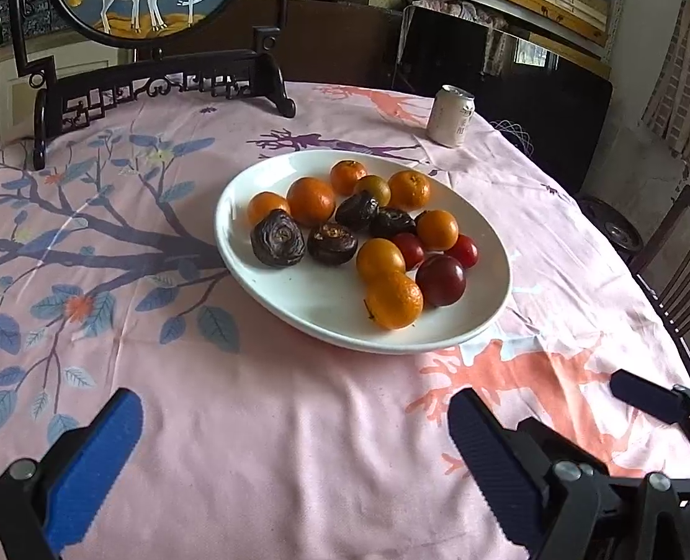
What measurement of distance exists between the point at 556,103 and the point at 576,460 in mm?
1580

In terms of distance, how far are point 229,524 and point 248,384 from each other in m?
0.089

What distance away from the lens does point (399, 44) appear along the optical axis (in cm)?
104.5

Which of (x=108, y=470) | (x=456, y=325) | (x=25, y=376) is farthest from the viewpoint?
(x=456, y=325)

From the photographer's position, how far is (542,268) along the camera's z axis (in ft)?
1.227

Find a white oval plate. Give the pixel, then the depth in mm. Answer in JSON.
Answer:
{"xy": [325, 311], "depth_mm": 271}

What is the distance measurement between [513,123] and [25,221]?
146.1 cm

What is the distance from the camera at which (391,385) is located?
0.248 metres

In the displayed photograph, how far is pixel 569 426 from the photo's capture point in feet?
0.789

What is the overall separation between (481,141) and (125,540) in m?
0.694

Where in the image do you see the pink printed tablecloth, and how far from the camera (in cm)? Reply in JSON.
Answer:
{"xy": [294, 509], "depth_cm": 17.6}

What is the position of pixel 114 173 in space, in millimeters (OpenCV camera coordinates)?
(-255, -122, 359)

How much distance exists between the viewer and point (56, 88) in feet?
1.160

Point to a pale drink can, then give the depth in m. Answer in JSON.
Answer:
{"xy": [450, 115], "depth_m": 0.528}

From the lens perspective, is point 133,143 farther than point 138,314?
Yes

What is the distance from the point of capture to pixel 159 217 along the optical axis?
31.8cm

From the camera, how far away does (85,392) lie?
0.188 m

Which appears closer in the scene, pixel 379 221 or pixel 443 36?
pixel 379 221

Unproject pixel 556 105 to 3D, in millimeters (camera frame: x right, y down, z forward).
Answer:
(863, -679, 1229)

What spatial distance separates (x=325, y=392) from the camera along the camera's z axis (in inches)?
9.17
